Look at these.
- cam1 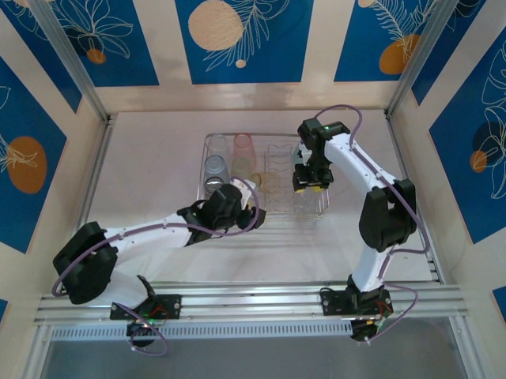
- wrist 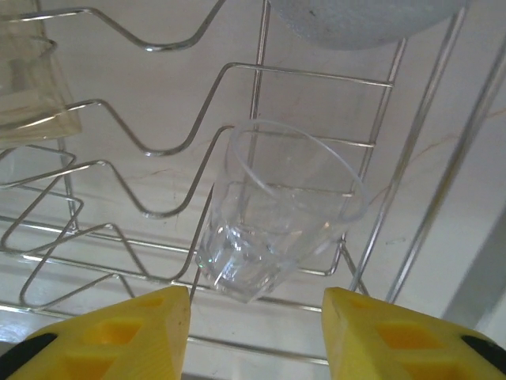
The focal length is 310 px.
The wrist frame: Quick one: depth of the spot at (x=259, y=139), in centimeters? 19 cm
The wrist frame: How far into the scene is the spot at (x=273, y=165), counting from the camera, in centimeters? 20 cm
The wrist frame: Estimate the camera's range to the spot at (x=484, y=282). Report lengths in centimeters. 22 cm
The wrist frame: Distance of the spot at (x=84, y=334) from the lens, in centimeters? 6 cm
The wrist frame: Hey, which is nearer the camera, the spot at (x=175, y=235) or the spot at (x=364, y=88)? The spot at (x=364, y=88)
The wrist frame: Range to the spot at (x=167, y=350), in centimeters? 7 cm
